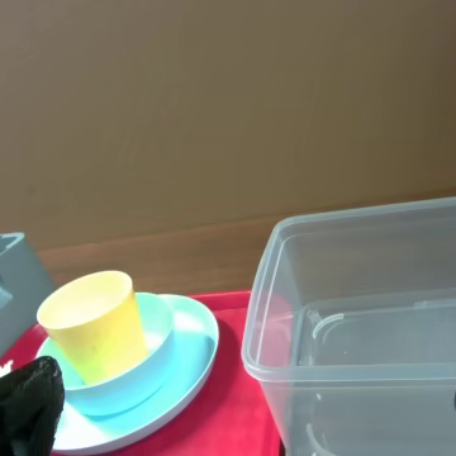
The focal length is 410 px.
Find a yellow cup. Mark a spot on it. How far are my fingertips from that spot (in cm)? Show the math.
Where the fingertips would meet: pixel (258, 377), depth ≈ 9.5 cm
Yellow cup: pixel (90, 322), depth ≈ 29.8 cm
Forward = object depth - fingertip depth = 29.8 - 9.5 = 20.3 cm
Right of the fingertips ≈ -12.3 cm
Down from the fingertips ≈ 3.5 cm
Straight-line distance = sqrt(forward^2 + right^2 + down^2) = sqrt(20.3^2 + (-12.3)^2 + 3.5^2) = 24.0 cm
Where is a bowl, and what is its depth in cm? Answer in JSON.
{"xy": [107, 398], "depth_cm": 30.1}
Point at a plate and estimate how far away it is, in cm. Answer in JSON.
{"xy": [88, 435], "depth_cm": 30.5}
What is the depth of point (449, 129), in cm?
56.0
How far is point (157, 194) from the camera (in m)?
0.64
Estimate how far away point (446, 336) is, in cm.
33.5
